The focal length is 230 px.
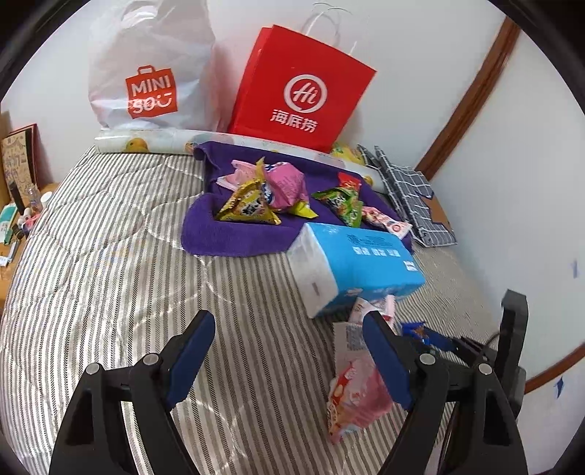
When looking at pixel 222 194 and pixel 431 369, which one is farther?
pixel 222 194

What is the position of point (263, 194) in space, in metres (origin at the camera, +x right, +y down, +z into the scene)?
(-0.029, -0.065, 0.243)

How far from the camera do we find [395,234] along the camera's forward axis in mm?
323

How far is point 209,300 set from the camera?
19.5cm

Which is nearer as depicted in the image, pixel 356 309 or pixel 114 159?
pixel 356 309

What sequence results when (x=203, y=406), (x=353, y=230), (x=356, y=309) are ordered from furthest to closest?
(x=353, y=230)
(x=356, y=309)
(x=203, y=406)

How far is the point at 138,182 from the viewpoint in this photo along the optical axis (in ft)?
0.838

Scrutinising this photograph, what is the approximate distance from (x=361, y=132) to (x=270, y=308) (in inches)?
23.11

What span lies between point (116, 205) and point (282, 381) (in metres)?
0.273

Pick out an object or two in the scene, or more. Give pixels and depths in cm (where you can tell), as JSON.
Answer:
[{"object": "pink crumpled snack bag", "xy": [287, 182], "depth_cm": 27.0}, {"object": "white plastic shopping bag", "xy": [154, 69]}, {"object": "tall red paper bag", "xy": [304, 87], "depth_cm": 34.2}, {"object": "yellow snack bag", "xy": [249, 208], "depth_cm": 24.2}]

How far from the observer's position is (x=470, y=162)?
52.9 cm

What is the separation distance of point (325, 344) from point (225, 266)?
0.128m

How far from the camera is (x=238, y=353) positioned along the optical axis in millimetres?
171

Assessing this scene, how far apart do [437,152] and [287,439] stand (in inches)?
35.04

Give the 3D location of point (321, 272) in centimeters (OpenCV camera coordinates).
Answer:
(3.0, 1.7, 20.5)

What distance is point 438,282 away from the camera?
1.241 ft

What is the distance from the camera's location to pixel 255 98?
344 millimetres

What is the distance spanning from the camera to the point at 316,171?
423 millimetres
